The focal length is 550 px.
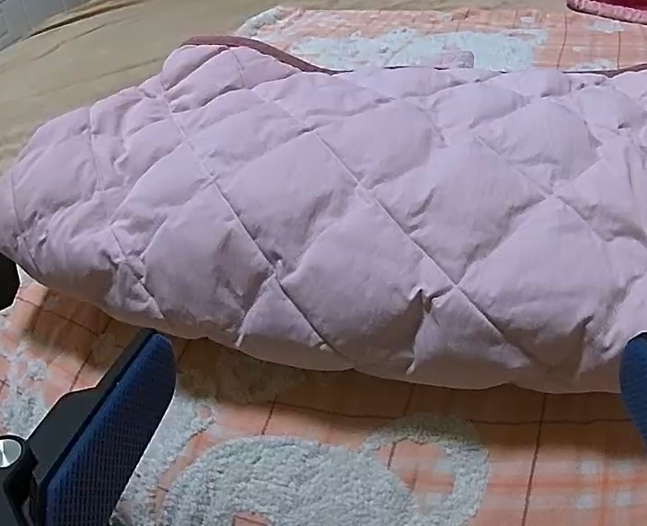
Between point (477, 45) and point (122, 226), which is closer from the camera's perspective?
point (122, 226)

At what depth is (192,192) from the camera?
331 mm

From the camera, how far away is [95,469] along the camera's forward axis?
0.09 metres

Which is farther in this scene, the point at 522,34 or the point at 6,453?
the point at 522,34

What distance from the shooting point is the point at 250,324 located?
0.30 meters

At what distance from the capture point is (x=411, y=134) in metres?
0.33

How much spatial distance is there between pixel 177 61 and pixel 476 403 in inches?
16.24

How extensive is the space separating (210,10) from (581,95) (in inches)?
38.16

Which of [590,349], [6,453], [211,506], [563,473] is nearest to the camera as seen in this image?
[6,453]

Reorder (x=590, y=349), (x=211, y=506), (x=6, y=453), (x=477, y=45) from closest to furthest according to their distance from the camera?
1. (x=6, y=453)
2. (x=590, y=349)
3. (x=211, y=506)
4. (x=477, y=45)

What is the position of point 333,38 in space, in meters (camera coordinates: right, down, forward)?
(0.010, -0.333, 0.772)

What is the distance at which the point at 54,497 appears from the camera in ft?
0.25

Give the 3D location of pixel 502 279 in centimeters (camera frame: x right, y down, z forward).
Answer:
(8.4, 0.9, 25.2)

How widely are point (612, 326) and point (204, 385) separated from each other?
0.25 meters

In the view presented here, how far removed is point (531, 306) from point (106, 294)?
0.25 meters

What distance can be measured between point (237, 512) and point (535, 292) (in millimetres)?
210

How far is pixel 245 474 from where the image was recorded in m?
0.31

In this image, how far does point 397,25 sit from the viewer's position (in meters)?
0.78

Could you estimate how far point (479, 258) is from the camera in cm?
26.3

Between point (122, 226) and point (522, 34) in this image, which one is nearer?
point (122, 226)

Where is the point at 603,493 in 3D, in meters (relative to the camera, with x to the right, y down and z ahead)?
(0.141, 0.127, 0.246)

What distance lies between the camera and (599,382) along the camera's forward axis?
24.0cm

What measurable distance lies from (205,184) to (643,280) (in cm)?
25.4
